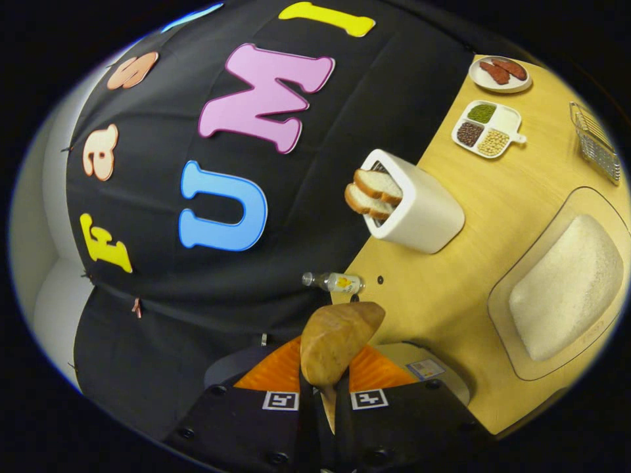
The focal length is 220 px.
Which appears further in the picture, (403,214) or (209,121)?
(209,121)

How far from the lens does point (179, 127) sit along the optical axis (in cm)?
41.7

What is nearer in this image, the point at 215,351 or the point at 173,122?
the point at 173,122

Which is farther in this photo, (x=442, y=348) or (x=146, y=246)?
(x=146, y=246)

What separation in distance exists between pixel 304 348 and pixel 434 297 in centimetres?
38.6

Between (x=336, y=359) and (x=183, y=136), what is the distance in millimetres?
647

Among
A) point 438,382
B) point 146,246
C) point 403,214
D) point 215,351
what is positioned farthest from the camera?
point 215,351

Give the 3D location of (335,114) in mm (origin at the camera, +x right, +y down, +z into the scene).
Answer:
(51, -373, 473)

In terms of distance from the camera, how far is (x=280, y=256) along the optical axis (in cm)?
70.3

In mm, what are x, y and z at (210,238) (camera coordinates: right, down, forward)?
(-345, 7, 624)

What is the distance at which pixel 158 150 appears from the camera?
1.436 feet

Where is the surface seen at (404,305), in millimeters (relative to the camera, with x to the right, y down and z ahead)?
(212, 187, 443)

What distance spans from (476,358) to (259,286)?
0.737 metres

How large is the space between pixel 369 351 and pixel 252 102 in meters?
0.606

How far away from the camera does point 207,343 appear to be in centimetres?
96.3

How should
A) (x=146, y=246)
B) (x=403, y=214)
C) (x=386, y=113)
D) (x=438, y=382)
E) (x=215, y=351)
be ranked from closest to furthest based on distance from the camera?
(x=438, y=382), (x=403, y=214), (x=386, y=113), (x=146, y=246), (x=215, y=351)

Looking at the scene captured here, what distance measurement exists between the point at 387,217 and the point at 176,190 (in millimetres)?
583

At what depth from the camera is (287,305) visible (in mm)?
892

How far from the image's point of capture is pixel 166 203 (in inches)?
20.94

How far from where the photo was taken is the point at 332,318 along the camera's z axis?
3.91 inches

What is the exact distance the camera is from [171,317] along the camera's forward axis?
85.0cm

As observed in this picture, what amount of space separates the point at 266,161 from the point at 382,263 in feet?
1.490

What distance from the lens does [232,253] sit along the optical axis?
2.272 feet
